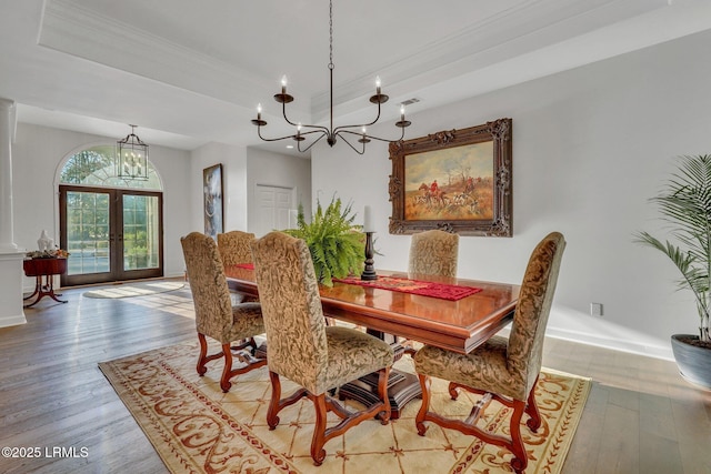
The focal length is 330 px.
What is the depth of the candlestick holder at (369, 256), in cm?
227.0
